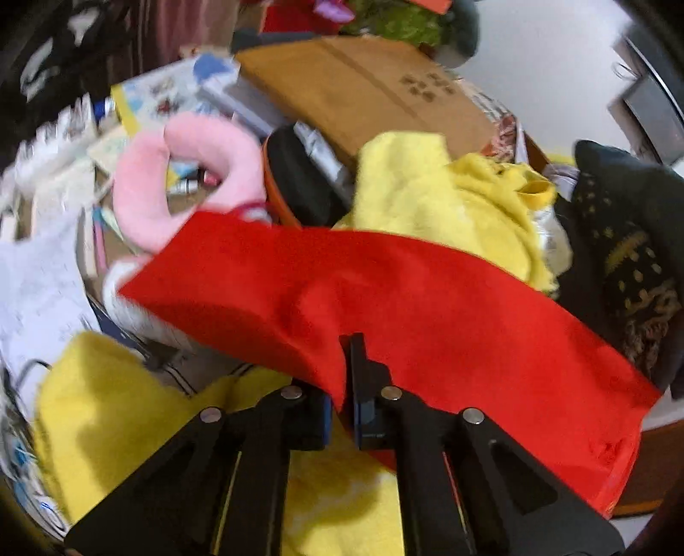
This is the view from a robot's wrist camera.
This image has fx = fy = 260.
Question: The pink neck pillow @ (x=171, y=171) and the spot @ (x=368, y=86): which one is nearer to the camera?
Answer: the pink neck pillow

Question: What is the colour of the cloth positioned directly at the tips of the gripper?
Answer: The cloth at the tips of the gripper is red.

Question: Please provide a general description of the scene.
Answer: A dark gripper extends from the bottom of the view towards a piece of fabric in a cluttered room. Around it are further fabrics, a cushioned item, a brown cardboard-like object and many assorted small belongings. A pale wall is visible in the upper right.

Question: The pink neck pillow @ (x=171, y=171) from the spot @ (x=368, y=86), distance? (Unit: cm)
Answer: 27.9 cm

Question: For the point at (x=466, y=105) and the point at (x=534, y=293), which is farther from the camera?
Answer: the point at (x=466, y=105)

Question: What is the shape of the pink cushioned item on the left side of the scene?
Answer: A curved U shape.

Question: Can you estimate how far the point at (x=353, y=158) is from the point at (x=534, y=293)? (Unit: cm)
Answer: 20.3 cm

